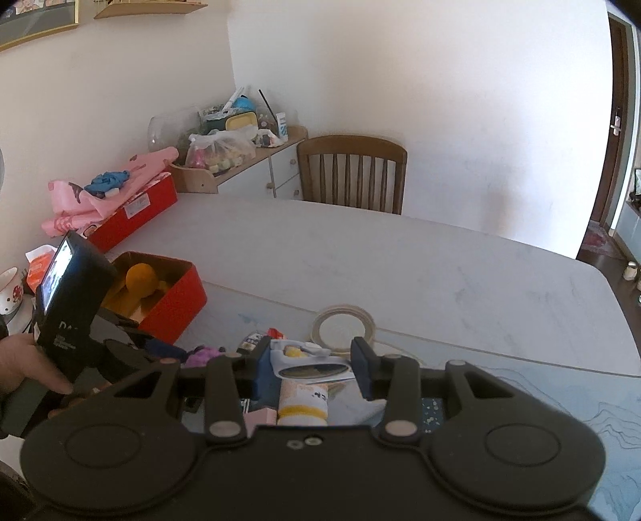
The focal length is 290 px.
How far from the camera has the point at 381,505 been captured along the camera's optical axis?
0.037 meters

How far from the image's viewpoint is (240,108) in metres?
1.035

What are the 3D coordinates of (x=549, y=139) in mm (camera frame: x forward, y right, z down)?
(766, 878, -499)

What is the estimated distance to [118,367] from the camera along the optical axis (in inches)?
6.32

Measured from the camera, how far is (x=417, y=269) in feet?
1.432

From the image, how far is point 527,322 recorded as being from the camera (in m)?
0.325

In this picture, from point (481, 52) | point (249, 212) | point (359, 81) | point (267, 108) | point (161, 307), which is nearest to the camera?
point (161, 307)

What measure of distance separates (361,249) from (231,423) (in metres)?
0.453

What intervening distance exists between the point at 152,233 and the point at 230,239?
0.232 meters

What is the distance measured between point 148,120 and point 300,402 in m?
1.029

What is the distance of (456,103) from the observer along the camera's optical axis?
86.9 centimetres

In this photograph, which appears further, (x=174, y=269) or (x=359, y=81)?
(x=359, y=81)

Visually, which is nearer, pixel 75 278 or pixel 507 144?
pixel 75 278

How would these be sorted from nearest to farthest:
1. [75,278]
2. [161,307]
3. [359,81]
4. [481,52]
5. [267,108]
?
[75,278], [161,307], [481,52], [359,81], [267,108]

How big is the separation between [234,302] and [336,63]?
1.032 m

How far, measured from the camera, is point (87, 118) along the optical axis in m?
0.608

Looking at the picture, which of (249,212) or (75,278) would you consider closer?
(75,278)

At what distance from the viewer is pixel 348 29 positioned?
0.841 m

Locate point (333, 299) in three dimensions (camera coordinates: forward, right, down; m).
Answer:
(0.404, 0.026, 0.036)

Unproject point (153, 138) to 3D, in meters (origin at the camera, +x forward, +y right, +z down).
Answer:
(0.781, -0.511, -0.430)

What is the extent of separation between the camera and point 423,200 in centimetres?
116.1

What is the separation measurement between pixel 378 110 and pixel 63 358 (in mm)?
1187

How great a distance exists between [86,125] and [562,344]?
1.192 meters
